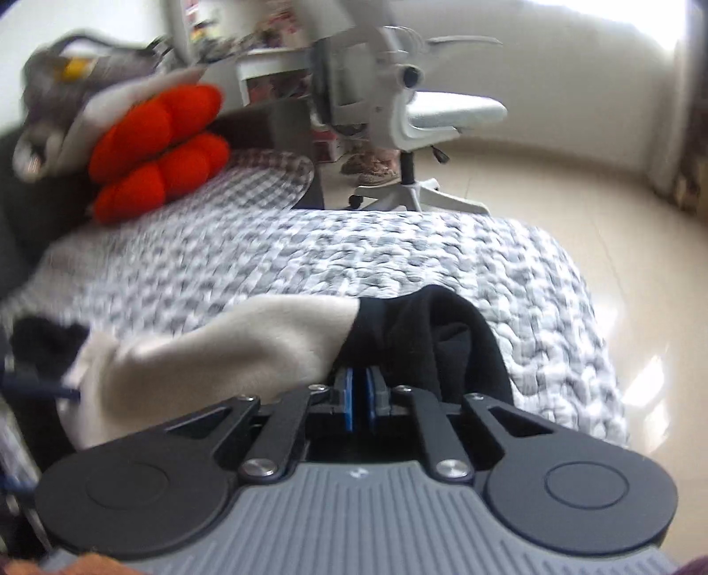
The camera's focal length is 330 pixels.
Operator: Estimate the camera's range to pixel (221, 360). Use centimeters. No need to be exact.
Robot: 15 centimeters.
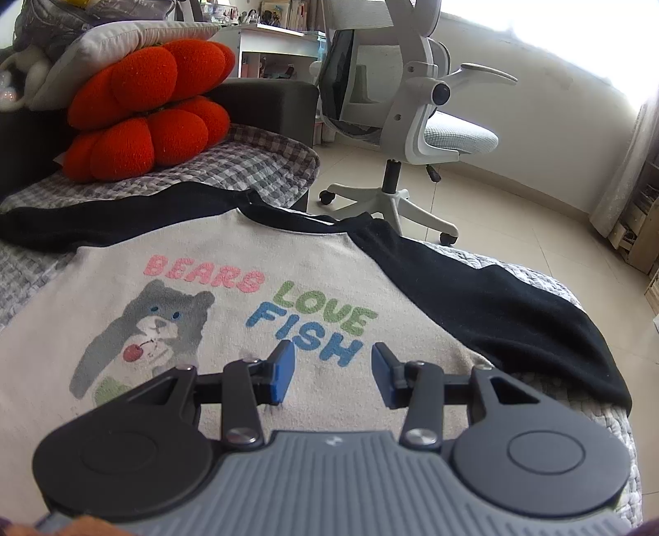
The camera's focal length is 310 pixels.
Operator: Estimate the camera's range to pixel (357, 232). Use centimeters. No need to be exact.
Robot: 32 centimeters.
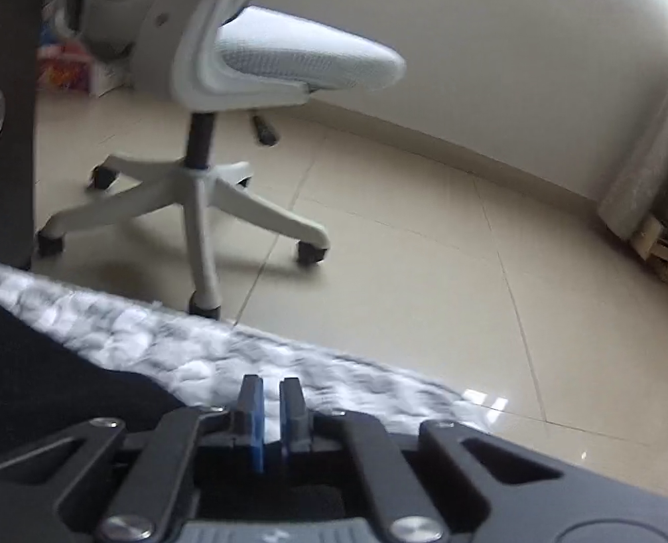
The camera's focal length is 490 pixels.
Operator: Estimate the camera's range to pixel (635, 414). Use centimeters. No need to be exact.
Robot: 95 centimeters.
